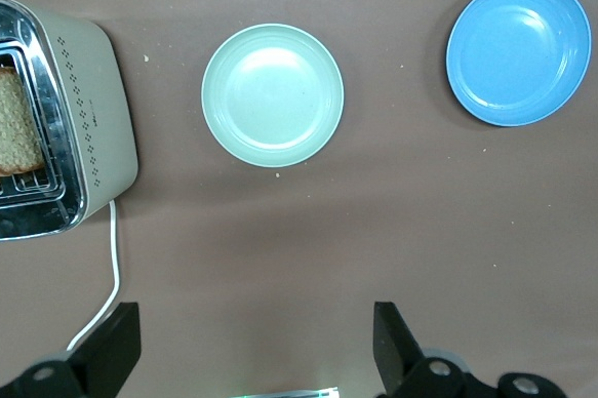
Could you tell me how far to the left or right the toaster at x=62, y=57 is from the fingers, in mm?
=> 223mm to the left
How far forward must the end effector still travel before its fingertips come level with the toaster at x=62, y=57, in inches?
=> 10.4in
